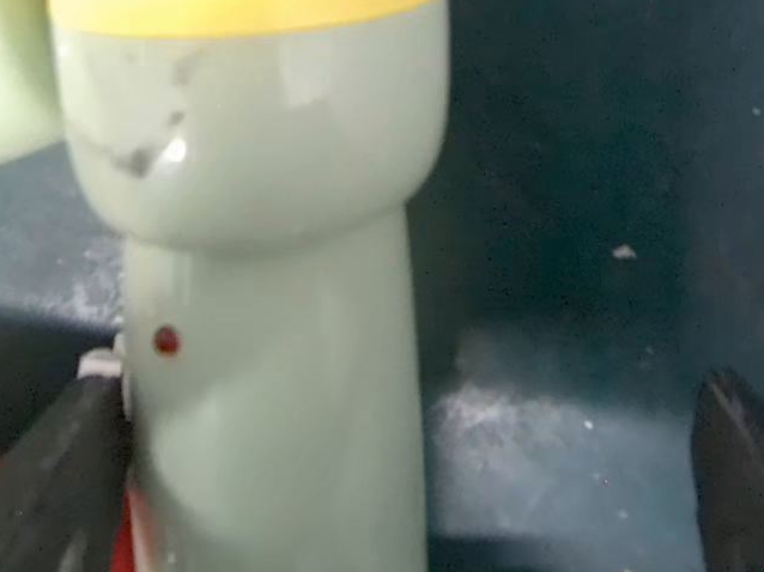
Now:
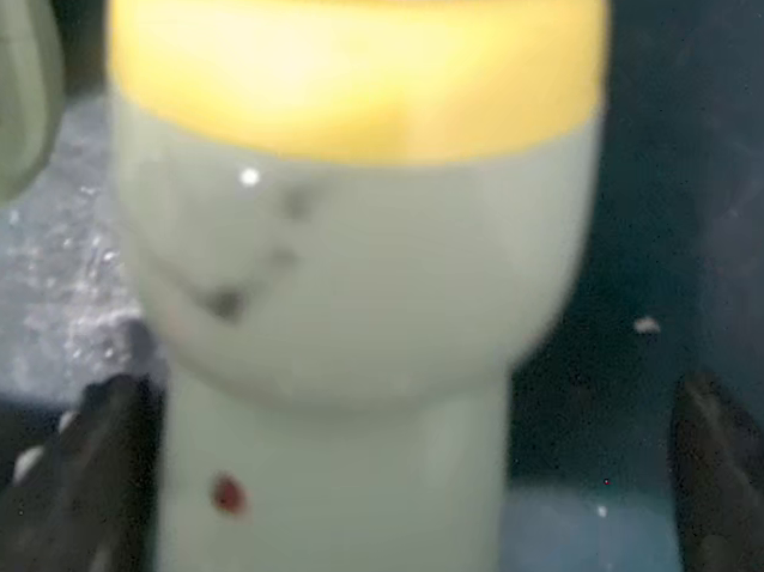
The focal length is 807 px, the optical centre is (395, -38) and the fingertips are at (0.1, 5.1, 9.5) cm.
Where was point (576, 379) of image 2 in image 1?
[561, 301]
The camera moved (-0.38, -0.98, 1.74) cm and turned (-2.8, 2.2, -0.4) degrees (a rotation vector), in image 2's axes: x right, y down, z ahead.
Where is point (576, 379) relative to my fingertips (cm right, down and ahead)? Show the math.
Same point in image 1: (561, 301)
Lens distortion: small
Corrected for the turn = (561, 301) rotated by (2.8, -2.2, 0.4) degrees = (524, 254)
Shift in y = 254 - 379 = -125 px
Pixels from centre = 254 - (-38) = 292 px
Depth = (focal length · move down - pixels from centre · move ahead) / shift = (807 · (-0.98) - 292 · 1.74) / (-125) = (-790.86 - 508.08) / (-125) = -1298.94 / (-125) = 10.4 cm
Right of the camera ≈ 2.3 cm
Down from the camera ≈ 5.0 cm
From the fingertips = (right, down, depth) - fingertips = (2.3, 5.0, 10.4) - (0.1, 5.1, 9.5) = (2.2, -0.1, 0.9) cm
Between the fingers? maybe
